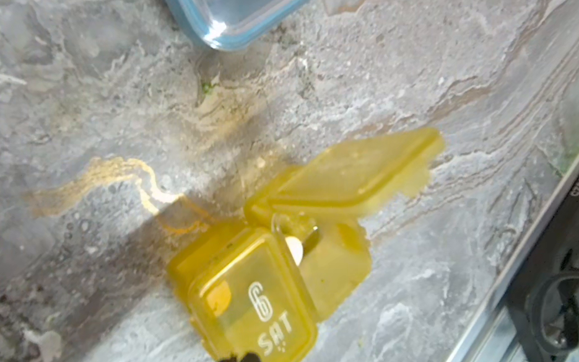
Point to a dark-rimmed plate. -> not in view
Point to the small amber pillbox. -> (258, 305)
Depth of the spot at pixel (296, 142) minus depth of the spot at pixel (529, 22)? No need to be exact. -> around -3 in
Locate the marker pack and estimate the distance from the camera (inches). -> marker pack not visible
